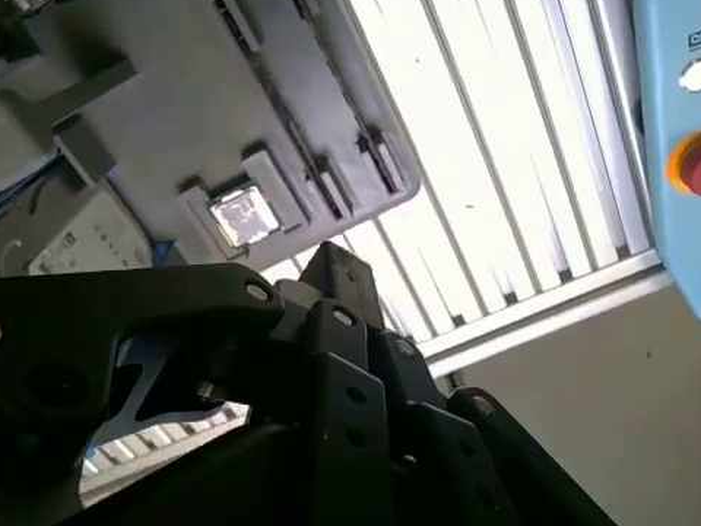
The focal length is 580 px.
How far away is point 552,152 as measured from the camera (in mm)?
368

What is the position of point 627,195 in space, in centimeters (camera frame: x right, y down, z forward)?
(17.8, -4.3, 38.3)

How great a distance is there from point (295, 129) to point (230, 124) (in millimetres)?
39

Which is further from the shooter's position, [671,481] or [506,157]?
[671,481]

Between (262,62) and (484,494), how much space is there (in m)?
0.29

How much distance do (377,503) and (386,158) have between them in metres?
0.29

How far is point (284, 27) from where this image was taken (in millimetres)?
318

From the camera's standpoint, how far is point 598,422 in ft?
4.62

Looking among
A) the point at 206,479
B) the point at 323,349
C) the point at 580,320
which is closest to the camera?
the point at 206,479

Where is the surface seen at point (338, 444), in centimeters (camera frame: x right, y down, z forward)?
(-0.2, 2.5, 7.7)

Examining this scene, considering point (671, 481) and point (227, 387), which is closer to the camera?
point (227, 387)

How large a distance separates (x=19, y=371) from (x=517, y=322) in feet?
1.31

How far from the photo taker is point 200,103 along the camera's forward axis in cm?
33.6

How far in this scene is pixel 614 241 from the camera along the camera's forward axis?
0.40 m

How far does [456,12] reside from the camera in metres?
0.33

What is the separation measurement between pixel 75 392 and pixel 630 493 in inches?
69.91

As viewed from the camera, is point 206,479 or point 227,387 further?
point 227,387

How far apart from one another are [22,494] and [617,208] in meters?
0.39

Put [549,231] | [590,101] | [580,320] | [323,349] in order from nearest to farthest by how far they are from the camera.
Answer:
[323,349] < [590,101] < [549,231] < [580,320]

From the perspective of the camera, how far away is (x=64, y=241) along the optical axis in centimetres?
29.2

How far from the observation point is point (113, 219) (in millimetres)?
341

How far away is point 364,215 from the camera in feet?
1.22

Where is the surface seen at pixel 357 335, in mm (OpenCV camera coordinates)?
(1, 14, 115)
